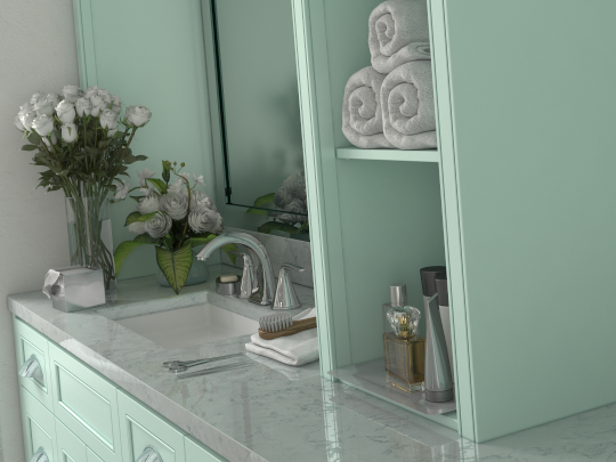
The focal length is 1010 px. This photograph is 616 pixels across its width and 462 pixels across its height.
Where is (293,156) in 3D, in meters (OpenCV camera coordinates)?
(-0.04, -0.22, 2.96)

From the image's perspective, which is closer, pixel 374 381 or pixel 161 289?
pixel 374 381

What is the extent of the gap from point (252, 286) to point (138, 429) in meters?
0.70

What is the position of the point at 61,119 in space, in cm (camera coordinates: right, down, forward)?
(-71, -32, 291)

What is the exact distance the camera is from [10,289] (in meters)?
3.23

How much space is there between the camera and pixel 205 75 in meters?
3.42

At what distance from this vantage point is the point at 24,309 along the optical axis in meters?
3.02

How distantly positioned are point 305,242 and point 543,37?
1425 mm

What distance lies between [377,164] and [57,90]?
1.58 metres

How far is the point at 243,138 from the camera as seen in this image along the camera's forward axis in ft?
10.7

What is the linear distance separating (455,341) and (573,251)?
254 mm

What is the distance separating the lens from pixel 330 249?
77.7 inches

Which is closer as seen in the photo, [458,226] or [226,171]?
[458,226]

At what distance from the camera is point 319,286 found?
2003 millimetres

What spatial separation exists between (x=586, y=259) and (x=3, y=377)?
2.14 meters

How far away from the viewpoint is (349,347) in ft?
6.60

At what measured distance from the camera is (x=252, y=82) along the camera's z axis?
124 inches

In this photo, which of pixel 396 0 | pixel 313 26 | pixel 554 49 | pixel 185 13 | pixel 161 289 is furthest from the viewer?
pixel 185 13

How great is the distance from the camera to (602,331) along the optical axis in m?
1.73

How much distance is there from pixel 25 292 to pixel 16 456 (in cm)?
52

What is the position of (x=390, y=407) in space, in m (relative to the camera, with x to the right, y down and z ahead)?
(0.15, 0.31, 1.82)

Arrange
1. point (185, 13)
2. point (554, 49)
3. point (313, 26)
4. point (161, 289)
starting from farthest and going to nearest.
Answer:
point (185, 13) → point (161, 289) → point (313, 26) → point (554, 49)
